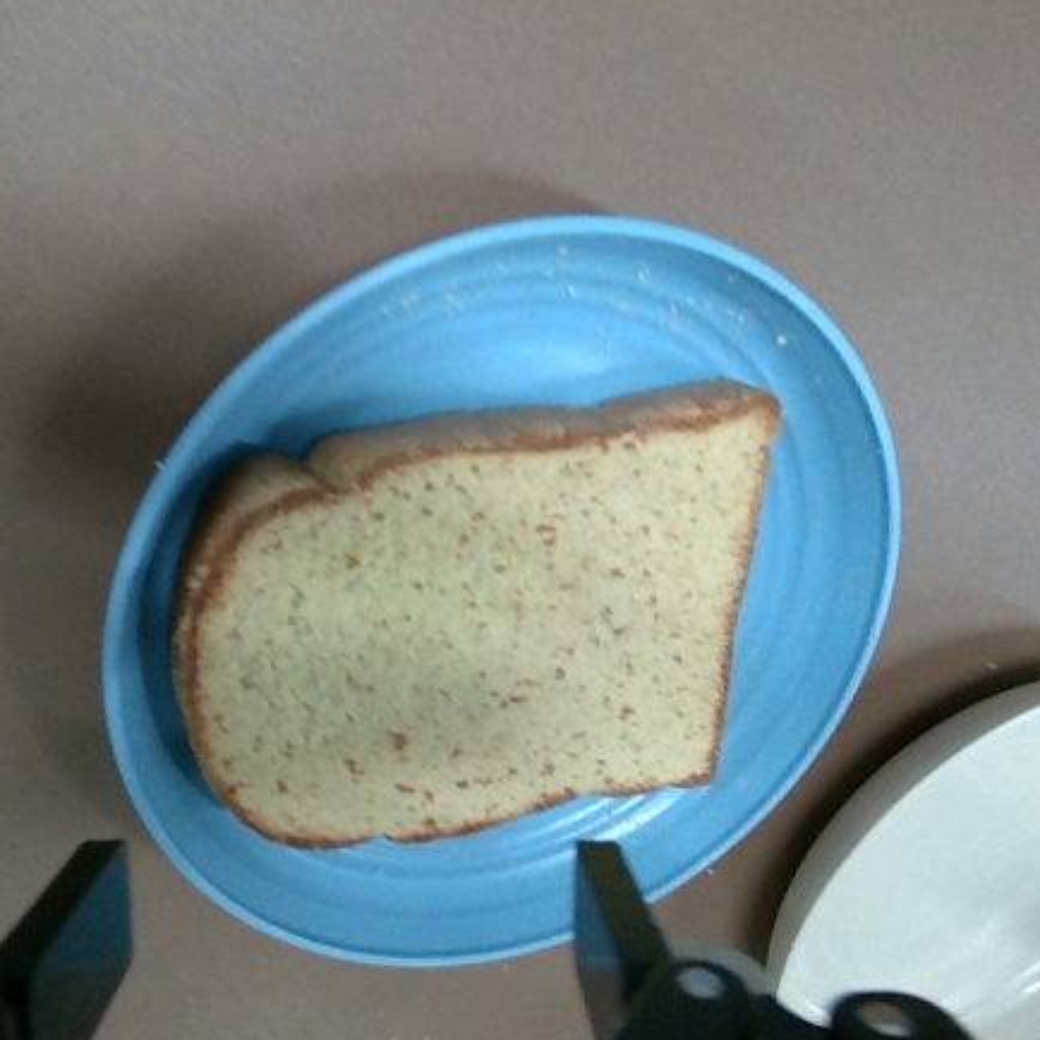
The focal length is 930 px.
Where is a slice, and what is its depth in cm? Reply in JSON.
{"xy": [454, 626], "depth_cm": 20.8}
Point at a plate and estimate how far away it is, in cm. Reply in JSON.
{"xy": [542, 310], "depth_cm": 20.4}
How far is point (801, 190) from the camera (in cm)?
22.2
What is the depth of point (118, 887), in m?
0.152
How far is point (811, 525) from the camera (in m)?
0.250
